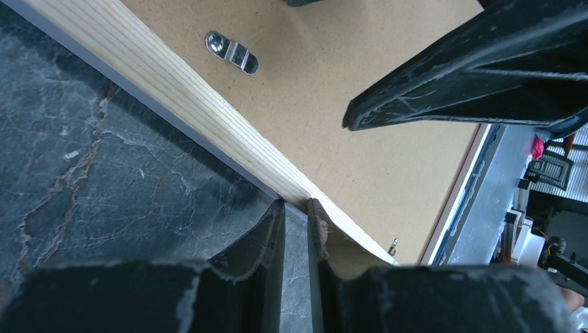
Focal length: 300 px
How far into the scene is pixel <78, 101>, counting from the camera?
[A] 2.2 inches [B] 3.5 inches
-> B
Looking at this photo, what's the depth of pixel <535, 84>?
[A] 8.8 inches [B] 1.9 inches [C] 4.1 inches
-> C
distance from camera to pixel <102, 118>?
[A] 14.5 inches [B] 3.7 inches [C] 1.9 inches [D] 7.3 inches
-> B
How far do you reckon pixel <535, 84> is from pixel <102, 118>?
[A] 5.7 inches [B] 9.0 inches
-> A
